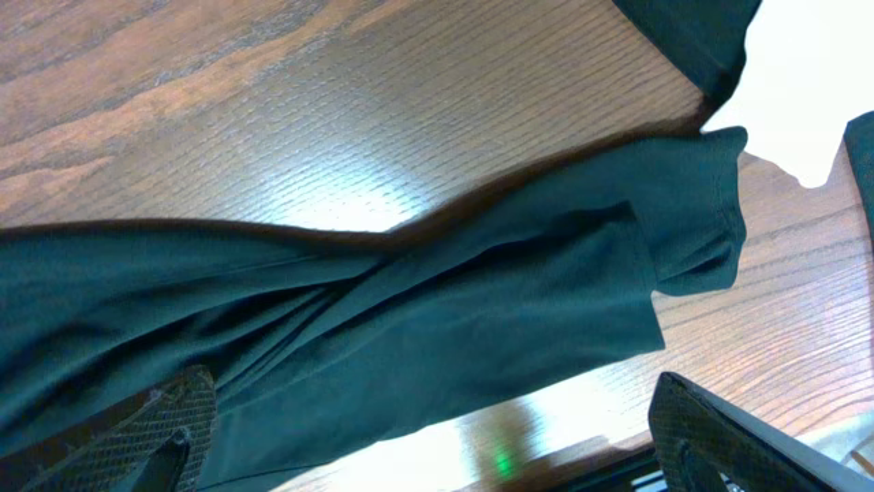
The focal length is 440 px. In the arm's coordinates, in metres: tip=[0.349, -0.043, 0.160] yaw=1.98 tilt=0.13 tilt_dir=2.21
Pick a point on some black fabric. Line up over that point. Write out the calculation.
Black fabric: at (359, 342)
Where the gripper would land: (395, 187)
Error right in the image ~ -0.026 m
Error up in the image ~ -0.093 m
Image right, in the arm's axes = (cos(yaw), sin(yaw)) = (cos(1.98), sin(1.98)) = (-0.398, 0.917)
Image up, in the arm's axes = (-sin(yaw), cos(yaw)) = (-0.917, -0.398)
Move = error right * image right + error up * image up = -0.026 * (-0.398, 0.917) + (-0.093) * (-0.917, -0.398) = (0.096, 0.013) m
New position = tip + move = (0.349, -0.043) + (0.096, 0.013) = (0.445, -0.030) m
Distance to move = sqrt(0.096**2 + 0.013**2) = 0.097 m
Lined up to begin with (within 0.02 m)? 0.097 >= 0.02, so no
